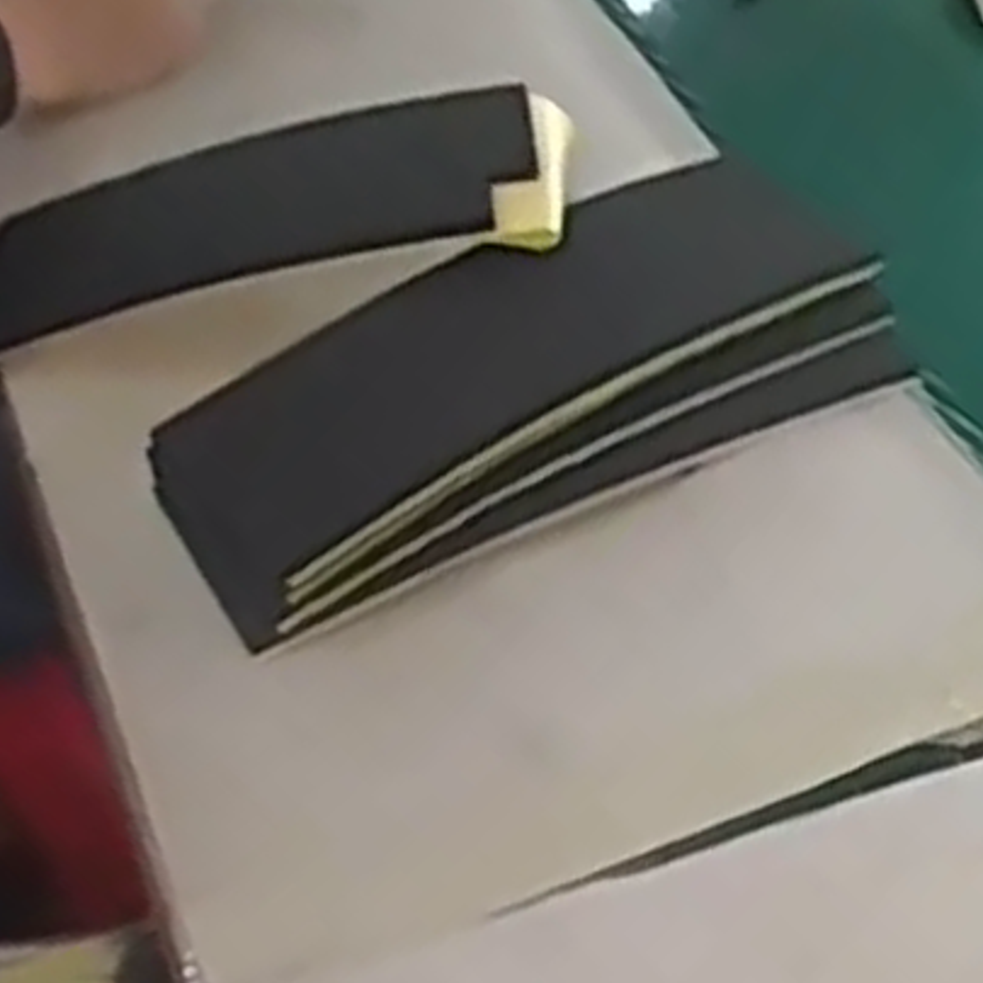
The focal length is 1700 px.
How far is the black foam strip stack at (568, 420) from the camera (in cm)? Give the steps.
Edge pixels: (182, 542), (866, 249)
True span ≈ 29.6 cm
Span in pixels = √((866 − 182)² + (542 − 249)²) = 744 px
Depth = focal length × true span ÷ span in pixels = 1700 × 29.6 ÷ 744 = 67.6 cm
